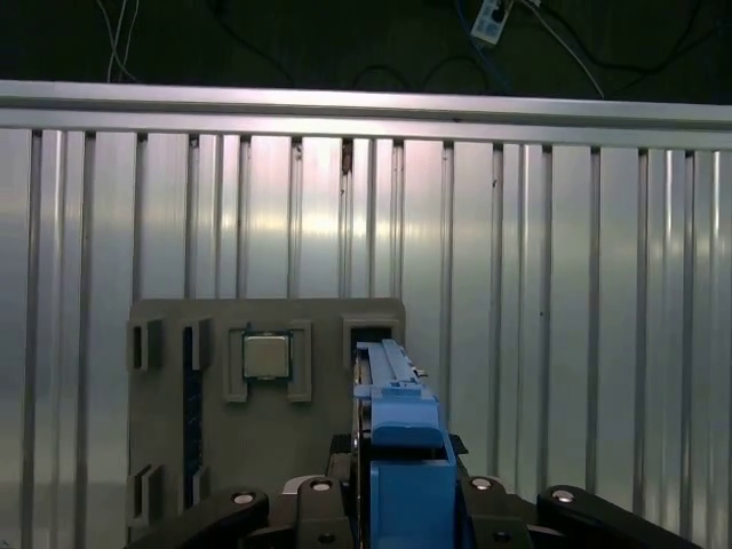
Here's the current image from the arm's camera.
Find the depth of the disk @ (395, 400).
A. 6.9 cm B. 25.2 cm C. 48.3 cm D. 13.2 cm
D
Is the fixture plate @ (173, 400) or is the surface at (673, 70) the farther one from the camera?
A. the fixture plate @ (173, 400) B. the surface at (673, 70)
B
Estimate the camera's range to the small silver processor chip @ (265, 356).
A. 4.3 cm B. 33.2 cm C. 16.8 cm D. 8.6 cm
B
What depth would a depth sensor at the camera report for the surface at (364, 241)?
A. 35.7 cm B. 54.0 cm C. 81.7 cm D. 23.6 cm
A
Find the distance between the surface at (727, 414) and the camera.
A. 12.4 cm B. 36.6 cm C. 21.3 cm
B
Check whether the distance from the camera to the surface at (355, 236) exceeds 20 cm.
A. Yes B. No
A
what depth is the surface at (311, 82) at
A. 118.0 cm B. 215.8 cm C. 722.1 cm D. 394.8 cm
A
